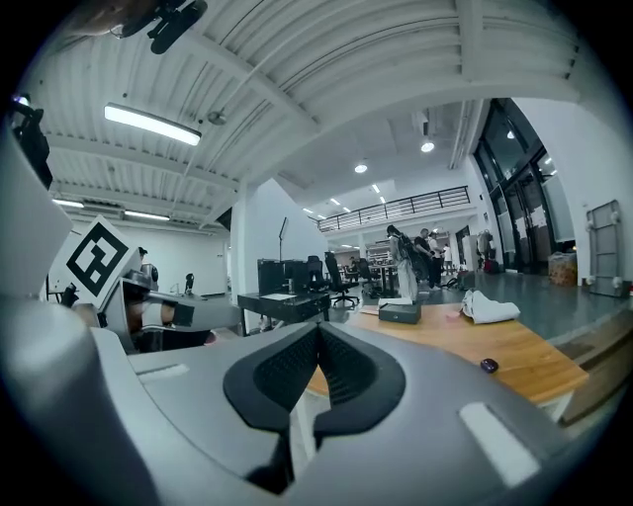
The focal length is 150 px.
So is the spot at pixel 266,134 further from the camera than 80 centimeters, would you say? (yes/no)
yes
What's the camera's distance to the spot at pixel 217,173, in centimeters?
222 centimeters
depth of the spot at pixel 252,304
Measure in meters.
1.44 meters
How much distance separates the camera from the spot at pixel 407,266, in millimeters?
2411 millimeters
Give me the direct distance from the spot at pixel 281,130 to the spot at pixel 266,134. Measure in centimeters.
21 centimeters
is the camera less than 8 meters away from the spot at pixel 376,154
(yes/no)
yes
